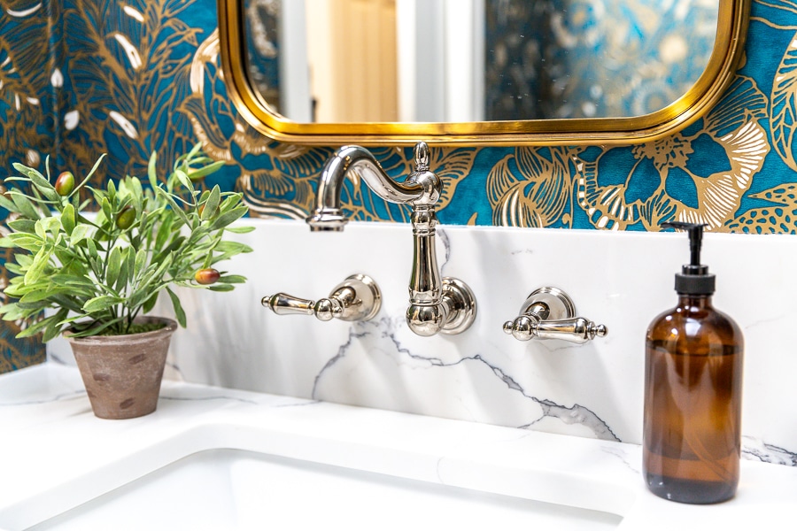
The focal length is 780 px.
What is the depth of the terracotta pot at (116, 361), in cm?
96.1
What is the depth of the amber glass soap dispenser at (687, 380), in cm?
69.3
